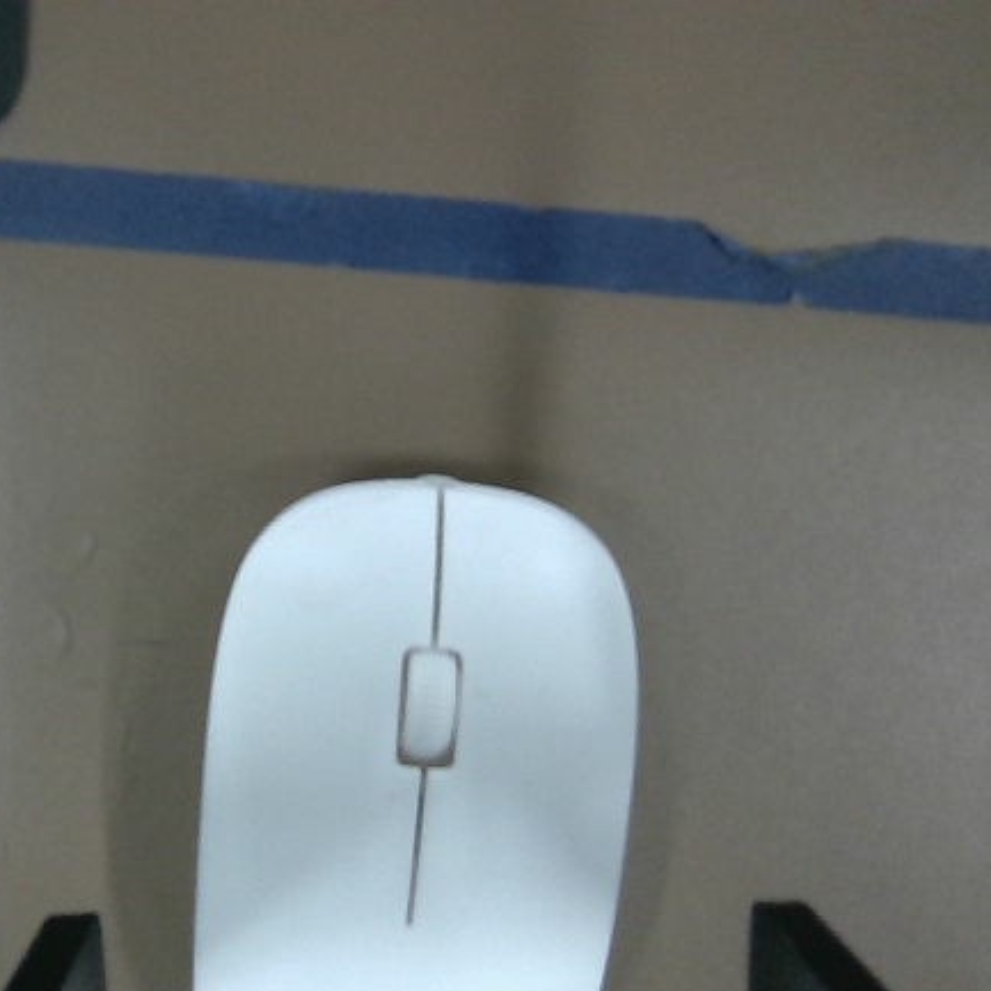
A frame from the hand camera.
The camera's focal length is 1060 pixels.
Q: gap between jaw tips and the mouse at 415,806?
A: approx. 2.7 cm
